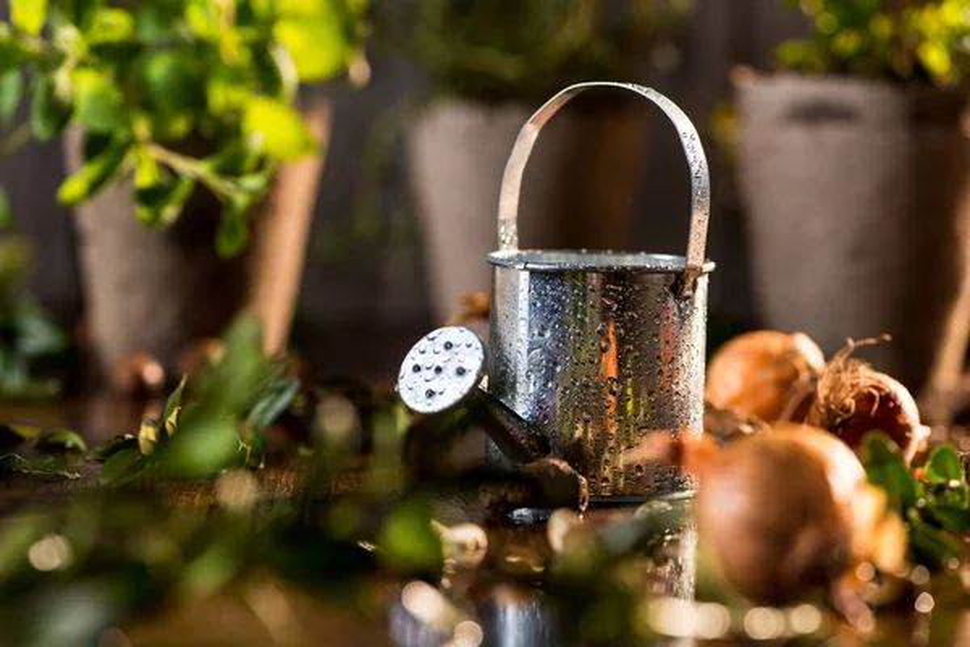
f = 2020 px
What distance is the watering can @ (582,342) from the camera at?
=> The depth is 60.2 centimetres.
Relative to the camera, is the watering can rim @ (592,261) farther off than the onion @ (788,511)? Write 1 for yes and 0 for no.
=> 1
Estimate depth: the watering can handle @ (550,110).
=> The watering can handle @ (550,110) sits about 64.4 centimetres away.
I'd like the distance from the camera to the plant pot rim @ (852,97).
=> Roughly 88.0 centimetres from the viewpoint.
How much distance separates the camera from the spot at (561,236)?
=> The camera is 95.5 centimetres from the spot at (561,236).
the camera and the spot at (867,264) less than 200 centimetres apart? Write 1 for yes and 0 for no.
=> 1
